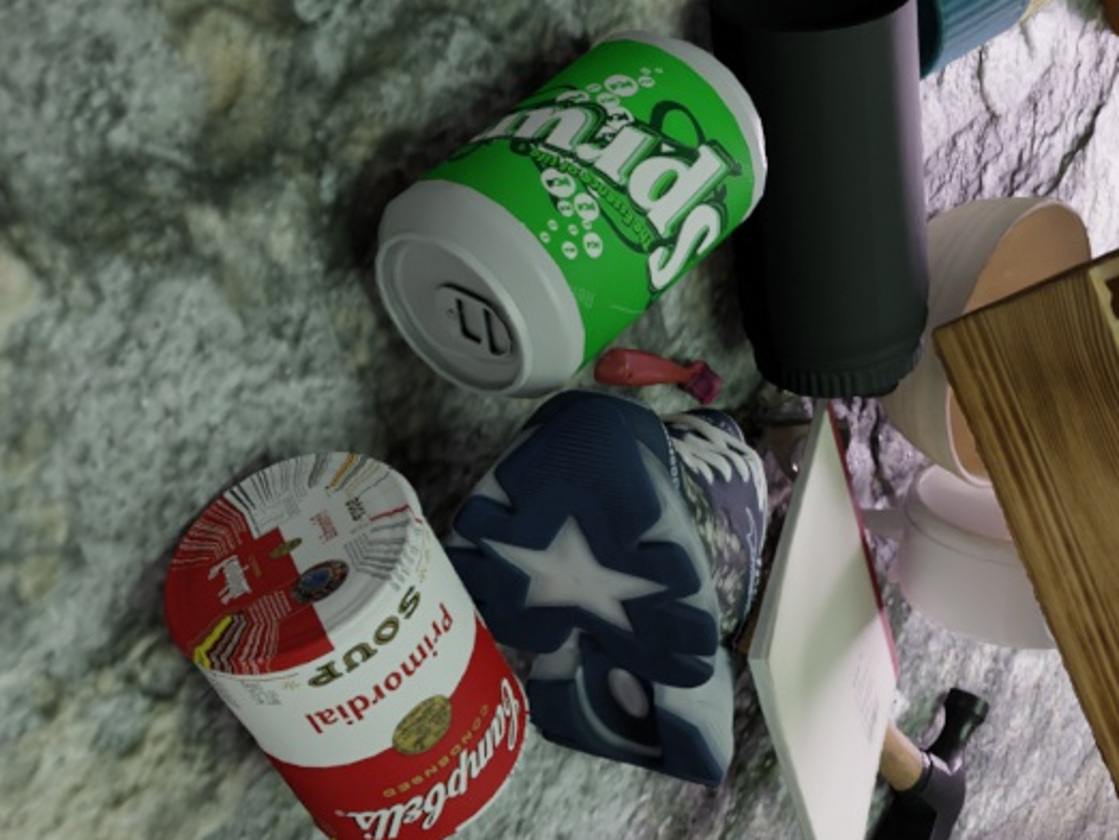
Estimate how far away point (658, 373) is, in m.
0.776
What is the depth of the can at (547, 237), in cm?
71.8
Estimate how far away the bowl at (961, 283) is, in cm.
100.5
